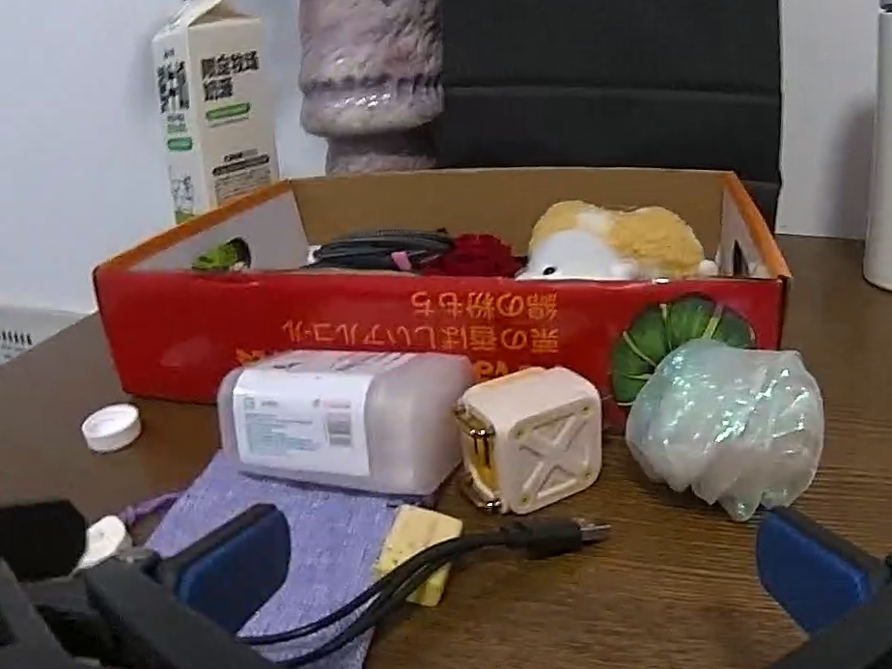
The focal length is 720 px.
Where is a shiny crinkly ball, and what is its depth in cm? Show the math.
Pixel: (727, 418)
Endpoints: (697, 497), (765, 351)
Size in pixels = √((765 - 697)² + (497 - 351)²) = 161 px
True size ≈ 5.4 cm
Depth = focal length × true size / size in pixels = 720 × 5.4 / 161 = 24.1 cm
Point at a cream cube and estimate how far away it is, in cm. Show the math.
Pixel: (534, 442)
Endpoints: (461, 449), (601, 432)
Size in pixels = √((601 - 461)² + (449 - 432)²) = 141 px
True size ≈ 5.1 cm
Depth = focal length × true size / size in pixels = 720 × 5.1 / 141 = 26.0 cm
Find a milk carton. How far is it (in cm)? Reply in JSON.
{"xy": [215, 99], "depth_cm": 50.1}
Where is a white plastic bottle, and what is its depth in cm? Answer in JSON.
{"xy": [341, 418], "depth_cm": 23.8}
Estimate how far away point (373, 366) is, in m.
0.257
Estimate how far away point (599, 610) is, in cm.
20.7
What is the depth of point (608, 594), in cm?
21.3
